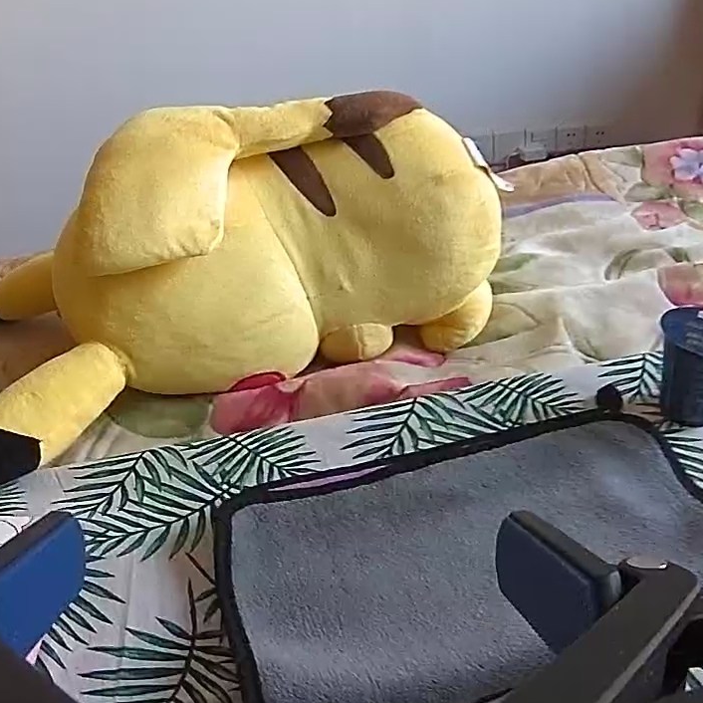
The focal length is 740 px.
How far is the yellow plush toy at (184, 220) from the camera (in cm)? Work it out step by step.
True span ≈ 22.1 cm
Endpoints: (152, 111), (233, 383)
Span in pixels = √((233 - 152)² + (383 - 111)²) = 284 px
Depth = focal length · true span / span in pixels = 740 · 22.1 / 284 = 57.6 cm
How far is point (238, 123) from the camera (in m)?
0.55
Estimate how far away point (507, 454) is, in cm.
44.9
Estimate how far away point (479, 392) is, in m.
0.52
